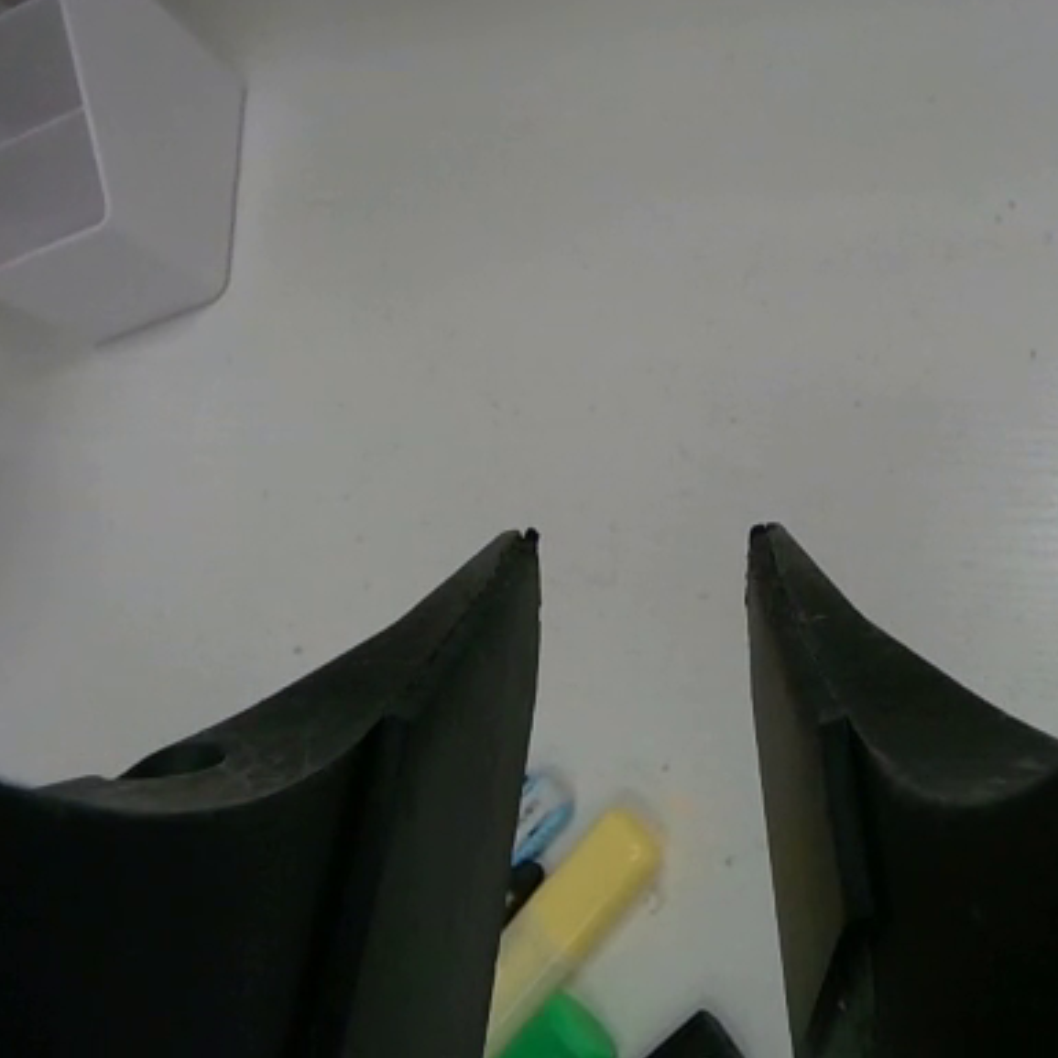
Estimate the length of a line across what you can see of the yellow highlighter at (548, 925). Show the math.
Physical size ~ 2.4 cm
Opposite edges: (526, 906), (587, 958)
Size in the image = sqrt((587 - 526)**2 + (958 - 906)**2) = 80 px
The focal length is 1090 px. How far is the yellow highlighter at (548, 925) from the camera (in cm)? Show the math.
Depth = focal length * physical size / size in the image = 1090 * 2.4 / 80 = 32.7 cm
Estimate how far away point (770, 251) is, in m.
0.415
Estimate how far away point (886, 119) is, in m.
0.418
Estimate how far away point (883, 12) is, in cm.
43.9
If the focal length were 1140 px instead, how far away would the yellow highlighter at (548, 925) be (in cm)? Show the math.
Depth = focal length * physical size / size in the image = 1140 * 2.4 / 80 = 34.2 cm
